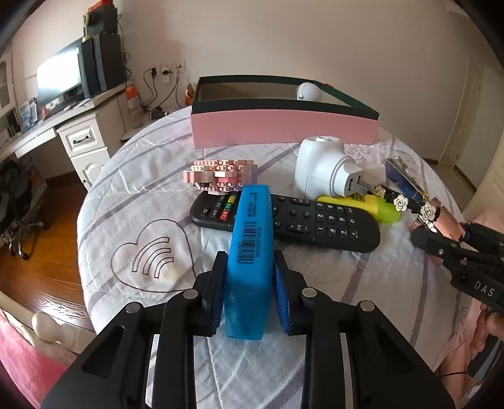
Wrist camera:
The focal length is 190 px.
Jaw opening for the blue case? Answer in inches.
0.9 inches
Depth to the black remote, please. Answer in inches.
5.3 inches
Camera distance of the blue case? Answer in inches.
4.1 inches
